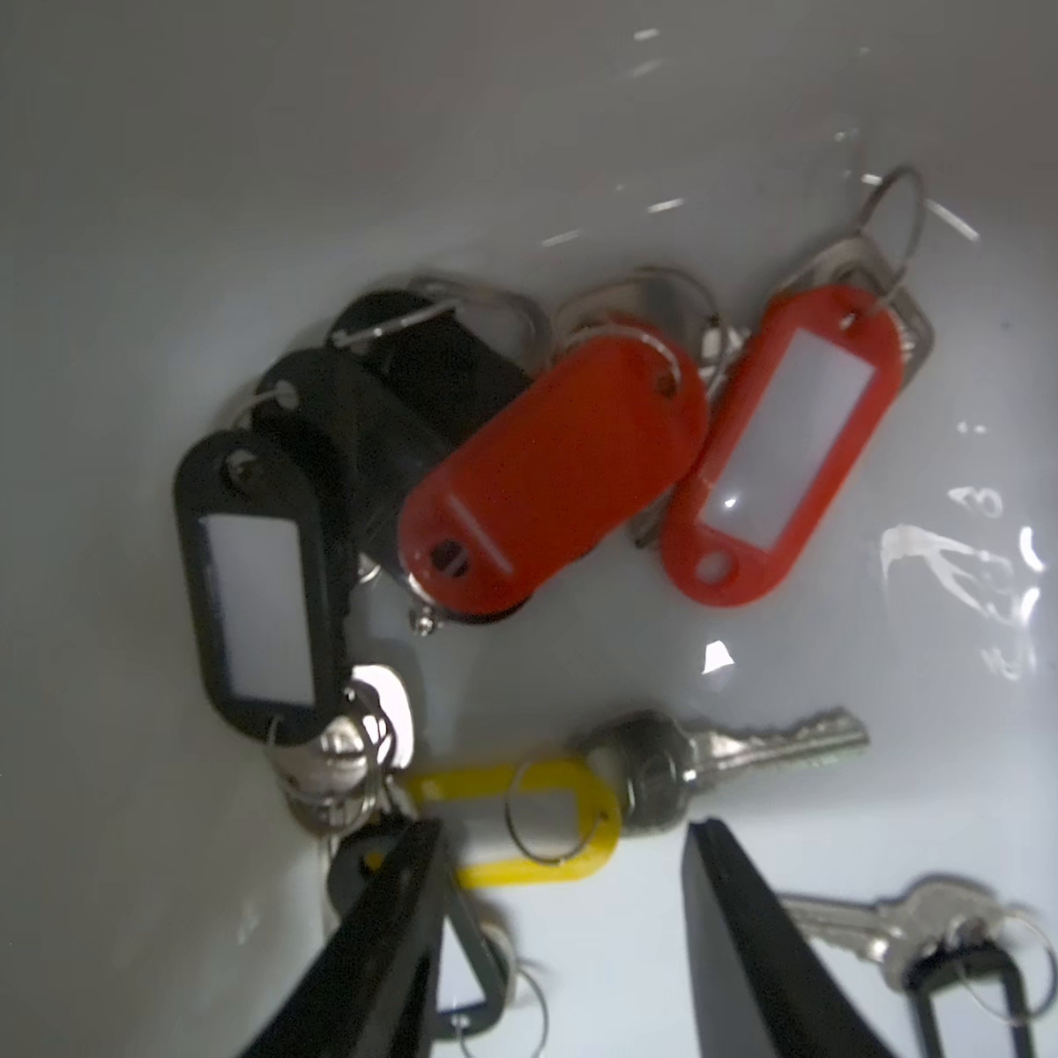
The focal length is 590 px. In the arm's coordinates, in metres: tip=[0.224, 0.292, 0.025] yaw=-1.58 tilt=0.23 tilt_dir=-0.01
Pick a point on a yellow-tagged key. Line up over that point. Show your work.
Yellow-tagged key: pixel (535, 843)
Going straight down, the gripper lands at: (541, 802)
Gap right in the picture ~ -0.001 m
Gap up in the picture ~ -0.008 m
Picture right, in the arm's axes = (cos(yaw), sin(yaw)) = (cos(-1.58), sin(-1.58)) = (-0.009, -1.000)
Picture up, in the arm's axes = (-sin(yaw), cos(yaw)) = (1.000, -0.009)
Move = gap right * picture right + gap up * picture up = -0.001 * (-0.009, -1.000) + (-0.008) * (1.000, -0.009) = (-0.008, 0.001) m
New position = tip + move = (0.224, 0.292) + (-0.008, 0.001) = (0.216, 0.293) m
Length of the move = sqrt((-0.008)**2 + 0.001**2) = 0.008 m
Lined up before moving (within 0.02 m)? 0.008 < 0.02, so yes
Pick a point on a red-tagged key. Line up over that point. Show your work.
Red-tagged key: pixel (588, 446)
Going straight down, the gripper lands at: (541, 802)
Gap right in the picture ~ 0.006 m
Gap up in the picture ~ 0.061 m
Picture right, in the arm's axes = (cos(yaw), sin(yaw)) = (cos(-1.58), sin(-1.58)) = (-0.009, -1.000)
Picture up, in the arm's axes = (-sin(yaw), cos(yaw)) = (1.000, -0.009)
Move = gap right * picture right + gap up * picture up = 0.006 * (-0.009, -1.000) + 0.061 * (1.000, -0.009) = (0.061, -0.007) m
New position = tip + move = (0.224, 0.292) + (0.061, -0.007) = (0.285, 0.285) m
Length of the move = sqrt(0.061**2 + (-0.007)**2) = 0.061 m
Lined up before moving (within 0.02 m)? 0.061 >= 0.02, so no
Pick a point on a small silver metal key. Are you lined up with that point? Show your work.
Small silver metal key: pixel (659, 762)
Going straight down, the gripper lands at: (541, 802)
Gap right in the picture ~ 0.021 m
Gap up in the picture ~ 0.007 m
Picture right, in the arm's axes = (cos(yaw), sin(yaw)) = (cos(-1.58), sin(-1.58)) = (-0.009, -1.000)
Picture up, in the arm's axes = (-sin(yaw), cos(yaw)) = (1.000, -0.009)
Move = gap right * picture right + gap up * picture up = 0.021 * (-0.009, -1.000) + 0.007 * (1.000, -0.009) = (0.007, -0.021) m
New position = tip + move = (0.224, 0.292) + (0.007, -0.021) = (0.231, 0.271) m
Length of the move = sqrt(0.007**2 + (-0.021)**2) = 0.022 m
Lined up (within 0.02 m)? 0.022 >= 0.02, so no
